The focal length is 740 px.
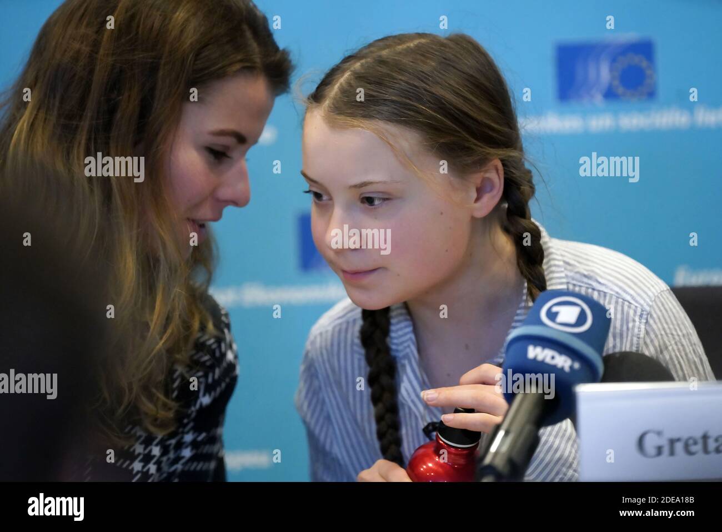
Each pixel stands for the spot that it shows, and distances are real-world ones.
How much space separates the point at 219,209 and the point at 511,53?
476 millimetres

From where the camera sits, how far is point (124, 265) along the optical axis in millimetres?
1069

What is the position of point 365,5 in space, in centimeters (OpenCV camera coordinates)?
(1, -36, 104)

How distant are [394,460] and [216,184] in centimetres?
48

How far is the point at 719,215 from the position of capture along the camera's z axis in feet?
3.44

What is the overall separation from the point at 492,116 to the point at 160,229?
499 millimetres

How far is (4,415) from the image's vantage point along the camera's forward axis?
3.32ft

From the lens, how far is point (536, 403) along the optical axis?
74 centimetres

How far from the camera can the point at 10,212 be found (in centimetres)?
105

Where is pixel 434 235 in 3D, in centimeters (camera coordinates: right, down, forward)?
(10, -4, 101)

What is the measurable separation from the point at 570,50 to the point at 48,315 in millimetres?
800

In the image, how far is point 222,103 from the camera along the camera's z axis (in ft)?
3.51

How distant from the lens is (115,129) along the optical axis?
104cm

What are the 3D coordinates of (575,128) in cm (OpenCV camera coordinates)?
(30, -19, 105)

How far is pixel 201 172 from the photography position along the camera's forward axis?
1092mm

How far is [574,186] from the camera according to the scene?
3.46 ft

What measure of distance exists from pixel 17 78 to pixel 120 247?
0.28 meters

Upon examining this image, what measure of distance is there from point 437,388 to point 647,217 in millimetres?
385
